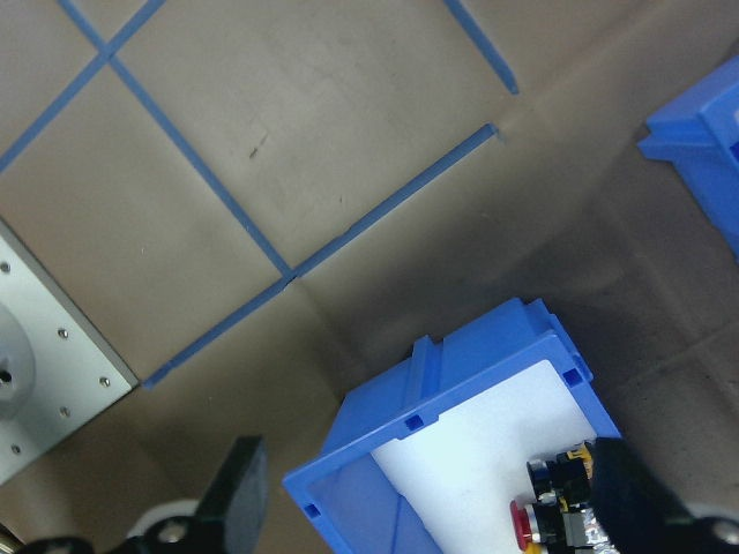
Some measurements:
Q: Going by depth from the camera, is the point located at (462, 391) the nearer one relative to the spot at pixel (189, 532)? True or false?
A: False.
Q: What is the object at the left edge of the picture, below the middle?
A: It is a silver metal plate with small holes and a round part on it.
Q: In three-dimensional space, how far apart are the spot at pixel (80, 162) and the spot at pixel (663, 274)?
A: 0.500 meters.
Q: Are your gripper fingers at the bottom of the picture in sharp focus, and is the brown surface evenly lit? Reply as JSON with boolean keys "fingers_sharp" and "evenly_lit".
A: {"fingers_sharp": false, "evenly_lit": false}
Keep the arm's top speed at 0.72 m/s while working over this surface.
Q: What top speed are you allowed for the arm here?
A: 0.72 m/s
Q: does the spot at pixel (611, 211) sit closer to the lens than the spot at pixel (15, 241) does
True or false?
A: True.
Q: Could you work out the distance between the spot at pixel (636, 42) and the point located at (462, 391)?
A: 0.282 meters.
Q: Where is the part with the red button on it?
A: In the blue bin
